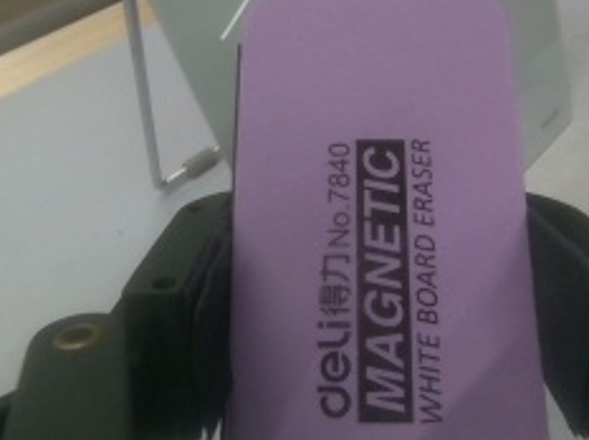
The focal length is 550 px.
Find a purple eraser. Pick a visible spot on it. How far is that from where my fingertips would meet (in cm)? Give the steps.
Where the fingertips would meet: at (368, 236), depth ≈ 11.4 cm
Purple eraser: at (385, 408), depth ≈ 7.4 cm
Forward = object depth − fingertip depth = 7.4 − 11.4 = -4.0 cm
Right of the fingertips ≈ -0.1 cm
Down from the fingertips ≈ 2.1 cm
Distance = √(forward² + right² + down²) = √((-4.0)² + (-0.1)² + 2.1²) = 4.5 cm
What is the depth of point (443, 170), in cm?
8.0
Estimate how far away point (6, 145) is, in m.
0.34
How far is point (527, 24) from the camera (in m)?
0.28
